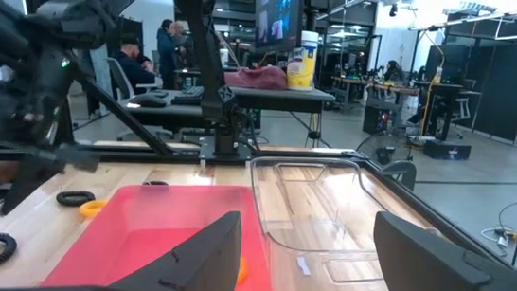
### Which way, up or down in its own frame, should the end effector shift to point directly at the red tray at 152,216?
down

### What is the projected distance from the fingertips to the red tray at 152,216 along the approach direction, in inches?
11.7 in

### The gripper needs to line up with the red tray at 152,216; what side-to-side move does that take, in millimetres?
198 mm to the left

